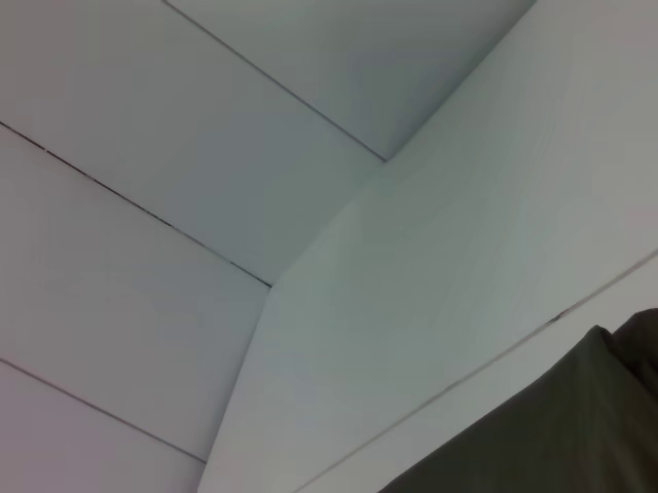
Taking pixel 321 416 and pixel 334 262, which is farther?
pixel 334 262

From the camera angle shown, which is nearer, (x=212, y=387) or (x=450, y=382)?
(x=450, y=382)

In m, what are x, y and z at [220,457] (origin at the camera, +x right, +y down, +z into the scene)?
(-0.166, 0.303, 0.907)

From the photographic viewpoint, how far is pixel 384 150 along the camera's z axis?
99.9 centimetres

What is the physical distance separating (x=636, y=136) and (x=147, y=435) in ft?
2.544

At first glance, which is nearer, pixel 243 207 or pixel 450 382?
pixel 450 382

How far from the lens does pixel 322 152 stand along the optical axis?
3.306ft

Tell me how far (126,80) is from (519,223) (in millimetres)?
669

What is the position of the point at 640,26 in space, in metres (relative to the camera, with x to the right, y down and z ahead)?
(0.269, -0.197, 0.556)

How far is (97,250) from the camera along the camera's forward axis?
102.4 centimetres

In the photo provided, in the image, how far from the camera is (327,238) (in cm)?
106.8

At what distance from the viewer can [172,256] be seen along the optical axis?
1107 mm

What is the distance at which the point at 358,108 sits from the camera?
95.1 centimetres

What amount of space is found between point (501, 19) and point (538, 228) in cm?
45.1

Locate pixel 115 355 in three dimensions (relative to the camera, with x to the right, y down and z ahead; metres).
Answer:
(-0.337, 0.165, 0.962)

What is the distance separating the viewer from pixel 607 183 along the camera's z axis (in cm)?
46.4

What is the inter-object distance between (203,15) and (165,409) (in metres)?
0.588

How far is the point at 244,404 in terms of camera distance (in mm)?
948

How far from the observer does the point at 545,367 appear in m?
0.408

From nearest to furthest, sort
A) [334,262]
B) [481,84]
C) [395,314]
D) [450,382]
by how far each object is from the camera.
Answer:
[450,382] → [395,314] → [481,84] → [334,262]

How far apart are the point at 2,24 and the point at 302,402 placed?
69.3 cm

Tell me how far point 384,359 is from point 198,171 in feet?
1.852

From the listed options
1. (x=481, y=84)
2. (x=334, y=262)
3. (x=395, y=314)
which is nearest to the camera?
(x=395, y=314)
